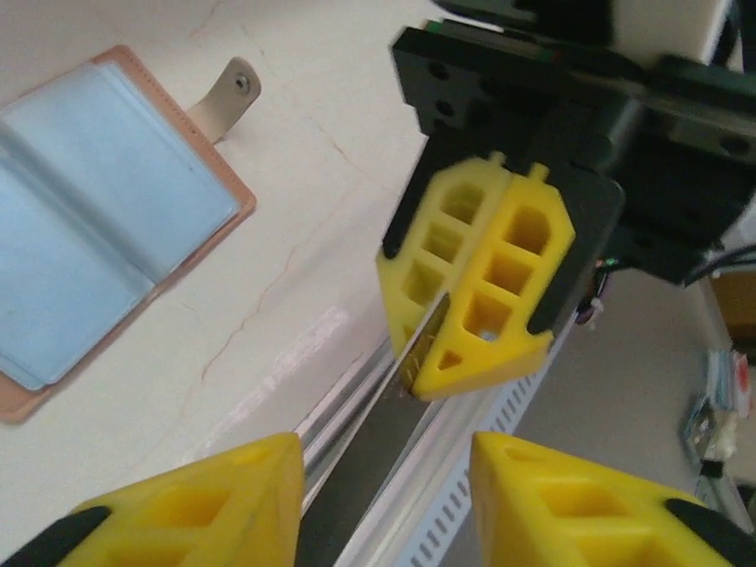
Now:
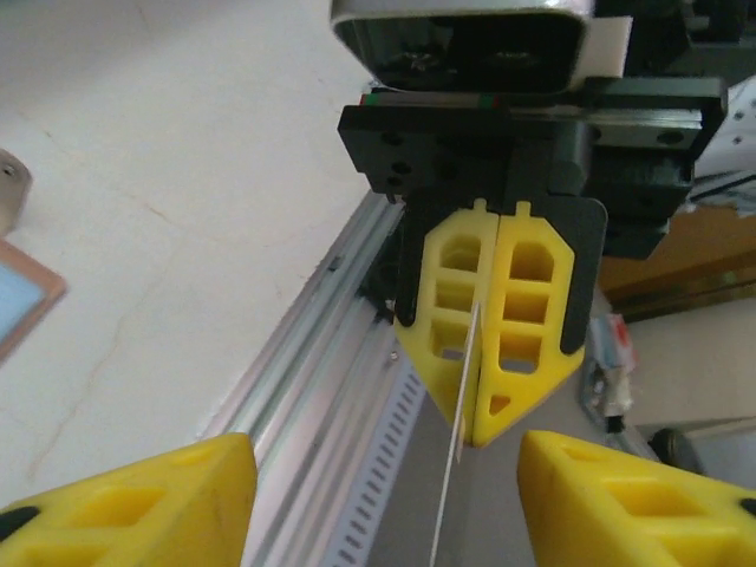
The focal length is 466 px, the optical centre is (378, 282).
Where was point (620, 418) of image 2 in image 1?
[721, 465]
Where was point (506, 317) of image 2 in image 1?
moved
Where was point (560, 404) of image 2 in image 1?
[661, 433]
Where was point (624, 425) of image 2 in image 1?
[723, 473]
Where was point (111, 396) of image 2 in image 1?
[274, 319]
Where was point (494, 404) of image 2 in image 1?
moved
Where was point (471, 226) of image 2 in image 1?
moved
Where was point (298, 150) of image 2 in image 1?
hidden
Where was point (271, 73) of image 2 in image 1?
hidden
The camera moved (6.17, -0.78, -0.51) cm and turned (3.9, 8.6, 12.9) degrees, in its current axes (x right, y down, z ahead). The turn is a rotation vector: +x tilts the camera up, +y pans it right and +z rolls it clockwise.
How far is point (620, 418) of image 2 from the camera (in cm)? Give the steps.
In image 1: (721, 465)
Lens distortion: small
With the camera's turn undone = (721, 465) rotated by (-3.9, -8.6, -12.9) degrees = (662, 414)
Parallax in x = 662 - 620 = 42 px
Pixels from centre = 662 - 378 = 284 px
Depth = (focal length * move right - pixels from centre * move ahead) / parallax = (466 * 6.17 - 284 * (-0.51)) / 42 = (2875.22 - (-144.84)) / 42 = 3020.06 / 42 = 71.9 cm
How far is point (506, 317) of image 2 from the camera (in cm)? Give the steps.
In image 1: it moved, so can't triangulate
Depth ≈ 12.6 cm
